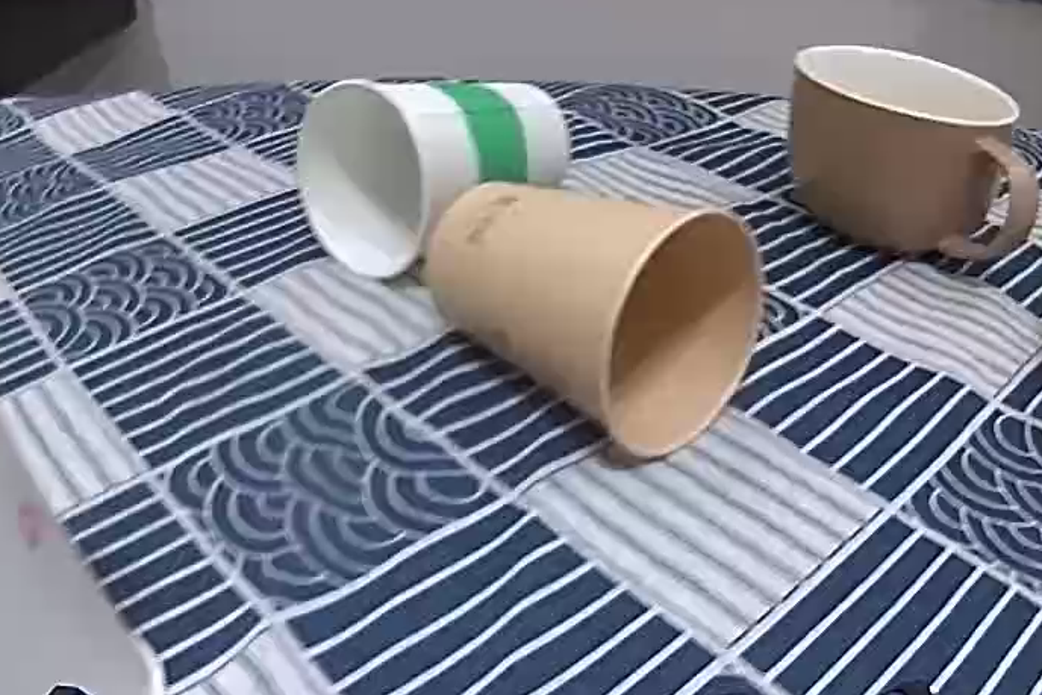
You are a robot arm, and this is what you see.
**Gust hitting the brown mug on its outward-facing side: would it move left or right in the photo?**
Left.

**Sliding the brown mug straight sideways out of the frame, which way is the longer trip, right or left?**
Left.

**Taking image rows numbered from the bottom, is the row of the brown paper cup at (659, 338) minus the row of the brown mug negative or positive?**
Negative.

